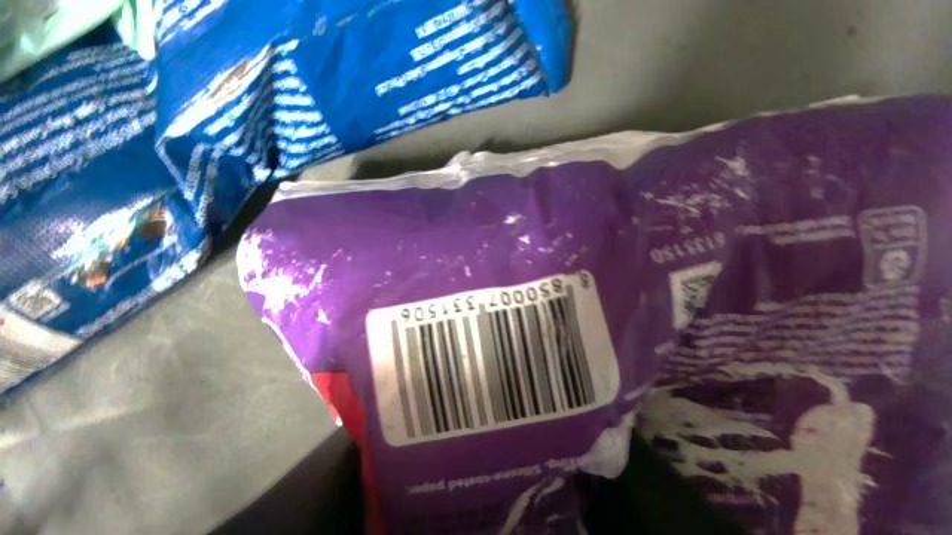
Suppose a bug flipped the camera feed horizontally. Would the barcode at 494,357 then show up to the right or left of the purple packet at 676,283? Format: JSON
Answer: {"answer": "right"}
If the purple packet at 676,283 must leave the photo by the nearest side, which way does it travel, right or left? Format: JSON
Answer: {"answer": "right"}
